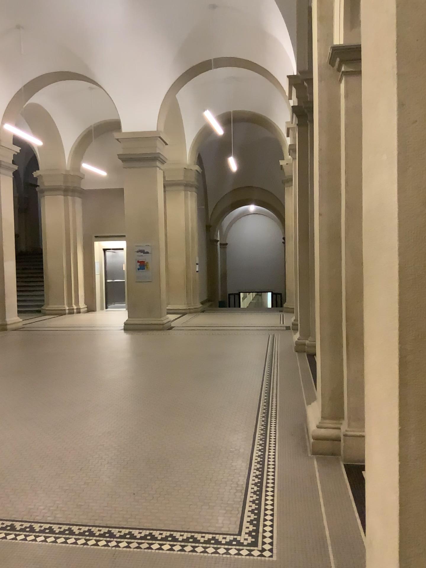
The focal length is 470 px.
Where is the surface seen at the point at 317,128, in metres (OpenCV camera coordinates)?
(0.87, -1.24, 3.91)

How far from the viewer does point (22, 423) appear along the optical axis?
453 centimetres

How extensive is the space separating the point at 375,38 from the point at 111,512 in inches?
115

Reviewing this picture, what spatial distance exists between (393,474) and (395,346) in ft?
1.18

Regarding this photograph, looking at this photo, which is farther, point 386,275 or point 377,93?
point 377,93

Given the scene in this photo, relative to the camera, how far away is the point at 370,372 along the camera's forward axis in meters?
1.45

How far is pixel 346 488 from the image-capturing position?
3186 millimetres

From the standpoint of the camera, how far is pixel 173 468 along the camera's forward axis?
358cm

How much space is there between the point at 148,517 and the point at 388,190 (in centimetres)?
250

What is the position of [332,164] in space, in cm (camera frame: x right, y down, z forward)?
(97, -91, 376)

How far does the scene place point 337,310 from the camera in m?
3.77

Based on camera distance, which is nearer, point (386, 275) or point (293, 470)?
point (386, 275)

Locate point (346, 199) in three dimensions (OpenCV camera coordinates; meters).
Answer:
(1.03, -0.60, 3.63)

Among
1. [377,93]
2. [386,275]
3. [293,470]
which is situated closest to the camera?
[386,275]

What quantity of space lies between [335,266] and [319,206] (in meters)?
0.53

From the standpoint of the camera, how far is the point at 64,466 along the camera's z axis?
3.65 meters

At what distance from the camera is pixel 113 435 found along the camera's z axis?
14.0 ft

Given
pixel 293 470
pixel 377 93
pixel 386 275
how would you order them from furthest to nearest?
1. pixel 293 470
2. pixel 377 93
3. pixel 386 275

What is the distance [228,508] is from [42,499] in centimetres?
125

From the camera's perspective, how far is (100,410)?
4918mm

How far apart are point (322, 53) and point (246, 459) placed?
3339 millimetres

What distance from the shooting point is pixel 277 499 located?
10.2 ft
